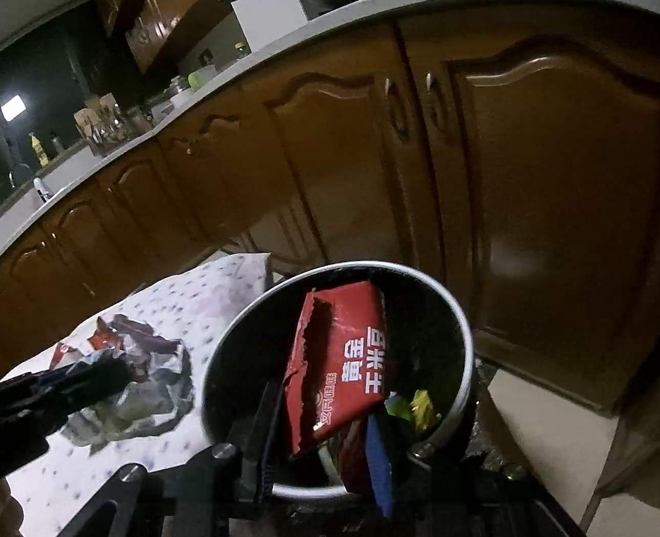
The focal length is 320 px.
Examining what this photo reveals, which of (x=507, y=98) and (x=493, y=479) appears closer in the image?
(x=493, y=479)

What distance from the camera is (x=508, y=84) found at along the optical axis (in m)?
0.307

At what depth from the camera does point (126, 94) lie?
145.9 cm

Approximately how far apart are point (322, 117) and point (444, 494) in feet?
2.039

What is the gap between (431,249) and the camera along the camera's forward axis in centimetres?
59.4

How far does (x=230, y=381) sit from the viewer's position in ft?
0.776

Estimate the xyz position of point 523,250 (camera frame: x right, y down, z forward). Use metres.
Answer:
(0.315, -0.039, 0.441)

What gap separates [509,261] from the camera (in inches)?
18.75

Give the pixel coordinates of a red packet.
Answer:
[342, 363]

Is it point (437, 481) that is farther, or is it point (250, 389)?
point (250, 389)

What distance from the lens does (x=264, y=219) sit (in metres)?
1.009

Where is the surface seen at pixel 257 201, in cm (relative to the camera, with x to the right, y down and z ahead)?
(-22.6, -21.7, 96.5)

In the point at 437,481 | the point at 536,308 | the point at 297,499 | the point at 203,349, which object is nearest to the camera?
the point at 437,481

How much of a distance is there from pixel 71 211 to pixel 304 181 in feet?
3.690

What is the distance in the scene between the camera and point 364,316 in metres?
0.124

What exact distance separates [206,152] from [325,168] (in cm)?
57.2

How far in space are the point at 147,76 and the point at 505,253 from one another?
7.282 feet

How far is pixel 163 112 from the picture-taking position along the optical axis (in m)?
1.493
